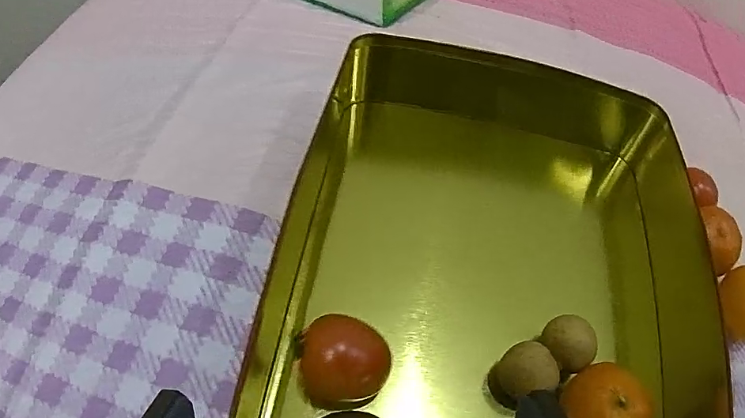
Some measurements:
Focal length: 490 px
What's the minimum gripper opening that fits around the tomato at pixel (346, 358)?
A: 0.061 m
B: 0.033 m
B: 0.033 m

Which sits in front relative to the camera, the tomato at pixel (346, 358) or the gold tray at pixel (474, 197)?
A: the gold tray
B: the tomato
B: the tomato

